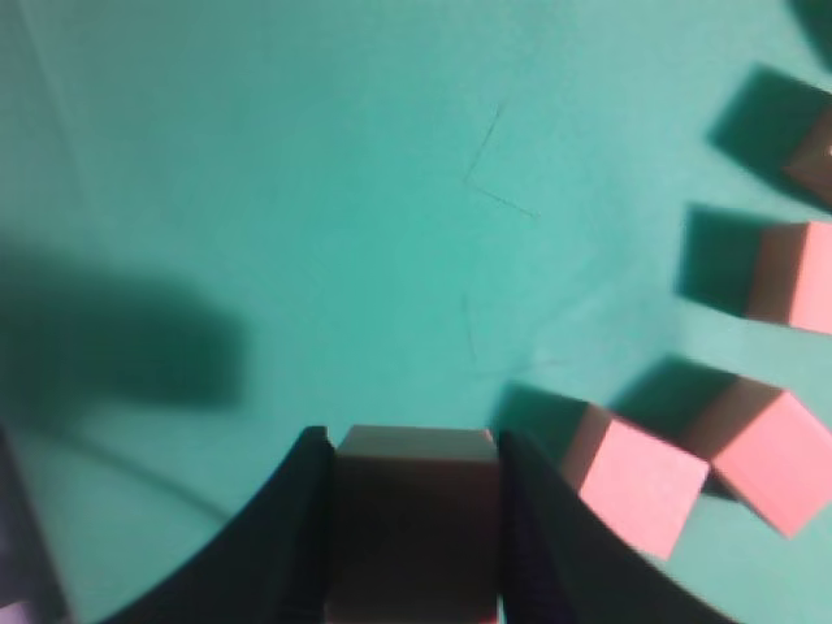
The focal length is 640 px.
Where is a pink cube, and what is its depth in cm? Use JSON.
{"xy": [767, 447], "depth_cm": 18.3}
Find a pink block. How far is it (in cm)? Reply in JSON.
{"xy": [640, 481], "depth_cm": 18.6}
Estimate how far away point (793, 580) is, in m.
0.21
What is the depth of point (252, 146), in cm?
22.3
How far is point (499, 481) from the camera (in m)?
0.10
